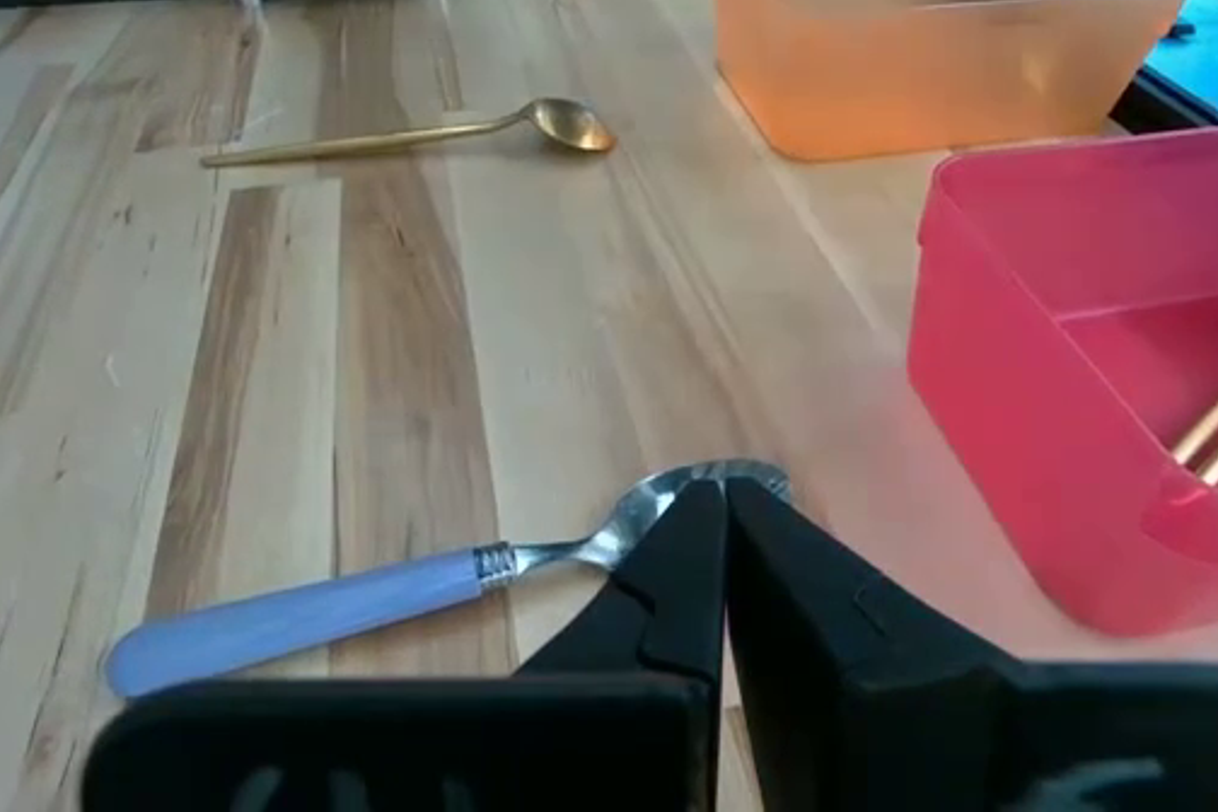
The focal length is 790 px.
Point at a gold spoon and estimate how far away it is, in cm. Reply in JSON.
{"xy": [564, 119], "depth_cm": 34.7}
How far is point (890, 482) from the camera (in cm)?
22.8
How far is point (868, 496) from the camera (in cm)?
22.4
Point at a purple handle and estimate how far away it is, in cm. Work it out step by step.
Pixel: (196, 644)
Edges: (108, 668), (477, 570)
Span in the image = √((477 − 108)² + (668 − 570)²) = 382 px
Physical span ≈ 8.6 cm
Depth = focal length × physical span ÷ span in the image = 790 × 8.6 ÷ 382 = 17.8 cm
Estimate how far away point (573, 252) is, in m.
0.30
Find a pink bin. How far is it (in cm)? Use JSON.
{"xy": [1105, 245], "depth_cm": 26.2}
